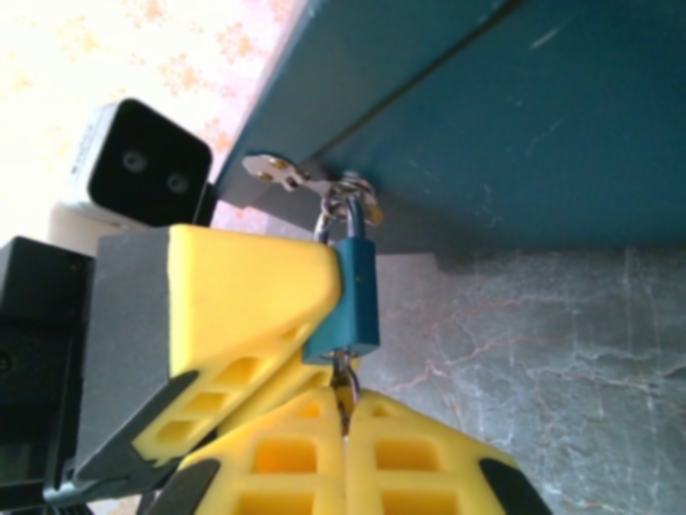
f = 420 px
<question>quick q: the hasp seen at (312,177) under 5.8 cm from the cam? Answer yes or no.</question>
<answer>no</answer>
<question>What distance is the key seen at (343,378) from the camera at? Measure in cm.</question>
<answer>about 9.2 cm</answer>
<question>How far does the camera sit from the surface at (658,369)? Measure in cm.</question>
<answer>about 9.3 cm</answer>
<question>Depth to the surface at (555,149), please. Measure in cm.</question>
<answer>about 6.4 cm</answer>
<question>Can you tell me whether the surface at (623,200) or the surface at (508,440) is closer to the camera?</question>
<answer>the surface at (623,200)</answer>
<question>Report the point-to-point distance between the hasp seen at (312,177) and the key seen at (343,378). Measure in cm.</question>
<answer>about 4.9 cm</answer>
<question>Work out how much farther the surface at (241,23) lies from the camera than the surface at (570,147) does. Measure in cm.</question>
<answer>about 53.5 cm</answer>
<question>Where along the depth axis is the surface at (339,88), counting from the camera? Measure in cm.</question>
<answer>about 6.5 cm</answer>
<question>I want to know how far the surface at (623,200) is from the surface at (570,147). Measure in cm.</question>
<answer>about 1.9 cm</answer>
